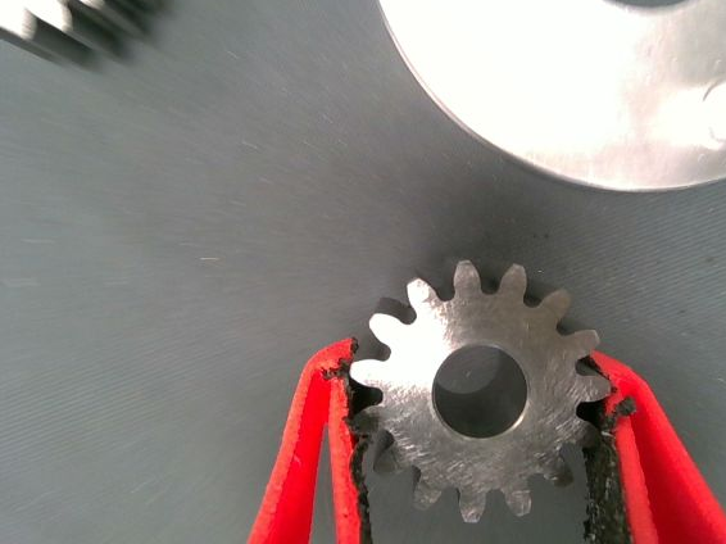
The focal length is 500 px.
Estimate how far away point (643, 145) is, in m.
0.12
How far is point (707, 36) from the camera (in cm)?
11.9
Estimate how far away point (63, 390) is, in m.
0.12
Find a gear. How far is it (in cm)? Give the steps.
Position in the image: (475, 461)
Endpoints: (418, 278), (541, 474)
Apparent size = sqrt((541 - 418)^2 + (474 - 278)^2) = 231 px
Physical size ≈ 3.6 cm
Depth = focal length * physical size / apparent size = 500 * 3.6 / 231 = 7.8 cm
